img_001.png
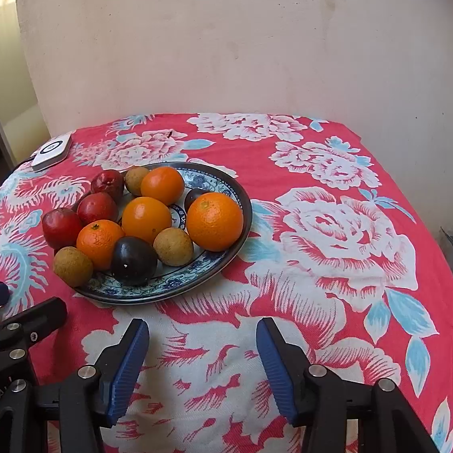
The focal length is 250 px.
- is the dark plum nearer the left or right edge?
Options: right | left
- left
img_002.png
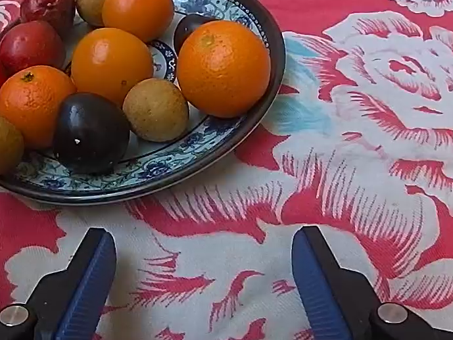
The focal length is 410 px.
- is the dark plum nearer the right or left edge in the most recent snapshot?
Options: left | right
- left
